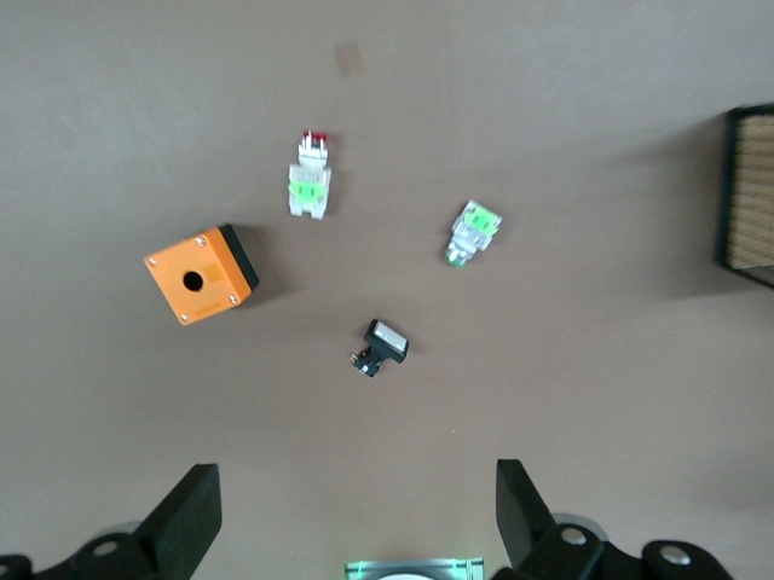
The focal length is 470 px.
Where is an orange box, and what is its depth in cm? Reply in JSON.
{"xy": [206, 277], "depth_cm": 46.1}
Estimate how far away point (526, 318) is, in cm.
52.5
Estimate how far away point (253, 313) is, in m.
0.540
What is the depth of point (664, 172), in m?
0.467
